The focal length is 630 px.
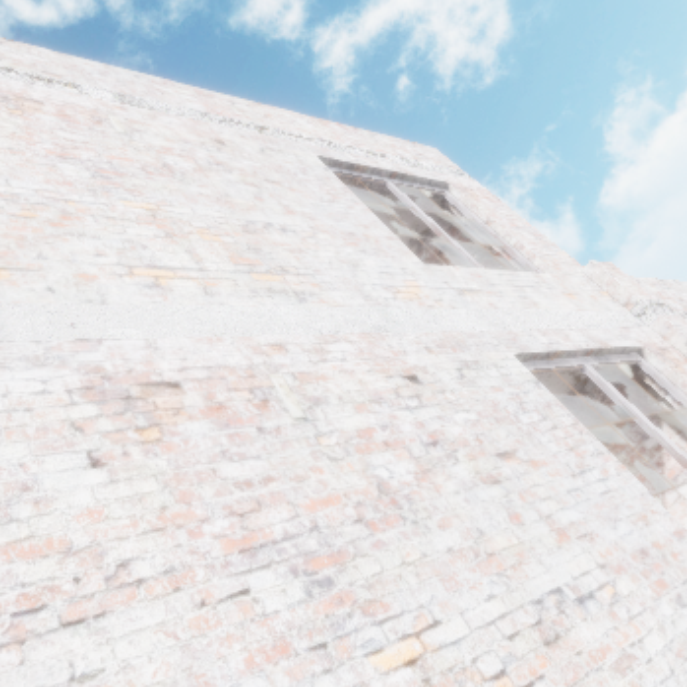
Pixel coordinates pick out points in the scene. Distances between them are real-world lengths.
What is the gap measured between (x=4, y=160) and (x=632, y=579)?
4981mm

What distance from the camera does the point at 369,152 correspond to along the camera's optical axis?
871cm

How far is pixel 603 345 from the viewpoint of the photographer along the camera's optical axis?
6.98 meters

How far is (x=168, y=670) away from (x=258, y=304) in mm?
2543

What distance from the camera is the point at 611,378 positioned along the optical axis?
27.1 ft

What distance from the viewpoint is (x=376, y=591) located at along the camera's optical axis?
10.1ft

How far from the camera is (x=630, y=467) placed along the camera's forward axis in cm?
817

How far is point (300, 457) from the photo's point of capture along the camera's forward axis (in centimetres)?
350

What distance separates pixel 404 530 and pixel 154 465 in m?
1.36

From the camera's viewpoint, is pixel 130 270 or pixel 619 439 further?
pixel 619 439

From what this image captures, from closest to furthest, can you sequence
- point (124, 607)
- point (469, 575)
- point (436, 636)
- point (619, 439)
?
point (124, 607) → point (436, 636) → point (469, 575) → point (619, 439)

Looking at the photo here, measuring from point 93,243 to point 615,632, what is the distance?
380cm

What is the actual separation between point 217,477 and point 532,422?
2768mm

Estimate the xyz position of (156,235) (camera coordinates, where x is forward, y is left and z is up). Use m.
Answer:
(4.49, 1.39, 0.81)

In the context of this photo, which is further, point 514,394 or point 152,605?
point 514,394

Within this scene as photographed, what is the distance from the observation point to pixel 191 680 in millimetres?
2374

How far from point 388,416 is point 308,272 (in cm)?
154

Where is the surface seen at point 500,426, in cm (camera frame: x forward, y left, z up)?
(474, -110, -56)

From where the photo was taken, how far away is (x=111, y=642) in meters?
2.32

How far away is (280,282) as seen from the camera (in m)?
4.81

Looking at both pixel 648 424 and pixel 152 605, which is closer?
pixel 152 605

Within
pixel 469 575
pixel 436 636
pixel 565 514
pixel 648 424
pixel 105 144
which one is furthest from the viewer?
pixel 648 424

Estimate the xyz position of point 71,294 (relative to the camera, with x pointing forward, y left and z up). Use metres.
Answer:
(3.57, 1.61, 0.30)
